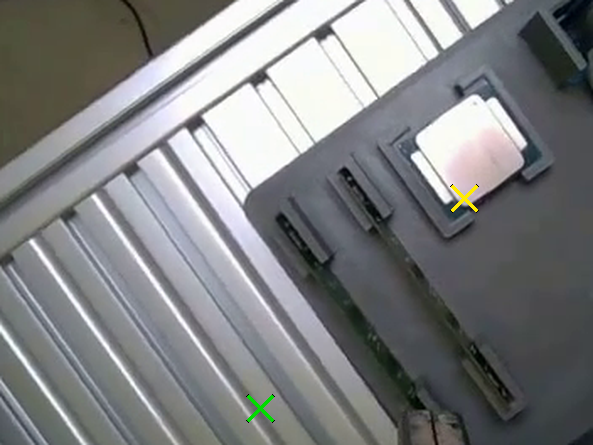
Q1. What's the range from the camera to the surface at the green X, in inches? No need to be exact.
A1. 14

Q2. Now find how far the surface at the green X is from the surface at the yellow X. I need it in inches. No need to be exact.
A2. 6

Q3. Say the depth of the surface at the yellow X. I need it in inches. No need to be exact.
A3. 12

